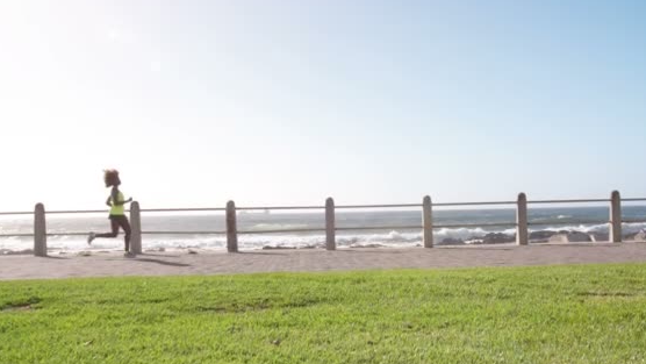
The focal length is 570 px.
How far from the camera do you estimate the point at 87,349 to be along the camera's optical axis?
410 centimetres

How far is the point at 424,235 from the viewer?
14212 millimetres

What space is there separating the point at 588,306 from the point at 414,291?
177 cm

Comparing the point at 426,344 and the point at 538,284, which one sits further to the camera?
the point at 538,284

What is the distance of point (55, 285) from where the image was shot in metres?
7.12

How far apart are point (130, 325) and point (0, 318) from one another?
1.35m

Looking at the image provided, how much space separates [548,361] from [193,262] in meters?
8.25

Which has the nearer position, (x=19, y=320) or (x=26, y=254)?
(x=19, y=320)

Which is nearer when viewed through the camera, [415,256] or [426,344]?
[426,344]

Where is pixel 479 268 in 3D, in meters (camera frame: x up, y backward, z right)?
(-1.30, -8.60, 2.36)

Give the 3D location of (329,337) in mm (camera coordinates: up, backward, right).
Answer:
(-1178, -4312, 49)

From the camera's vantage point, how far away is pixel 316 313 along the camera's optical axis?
5203 millimetres

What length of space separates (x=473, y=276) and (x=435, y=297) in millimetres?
1599

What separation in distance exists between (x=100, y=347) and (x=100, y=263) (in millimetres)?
7418

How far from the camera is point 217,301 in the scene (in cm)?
586

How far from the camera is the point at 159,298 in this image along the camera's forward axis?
6103 mm

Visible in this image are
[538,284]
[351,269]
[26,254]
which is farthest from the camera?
[26,254]

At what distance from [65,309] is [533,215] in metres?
65.0

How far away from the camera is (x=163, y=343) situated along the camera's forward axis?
4208mm

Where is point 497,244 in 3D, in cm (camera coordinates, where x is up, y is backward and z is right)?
(-159, -1441, 442)

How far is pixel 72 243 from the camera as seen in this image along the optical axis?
125ft

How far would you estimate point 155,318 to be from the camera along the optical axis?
16.9ft

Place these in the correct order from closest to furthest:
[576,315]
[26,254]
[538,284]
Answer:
[576,315] → [538,284] → [26,254]
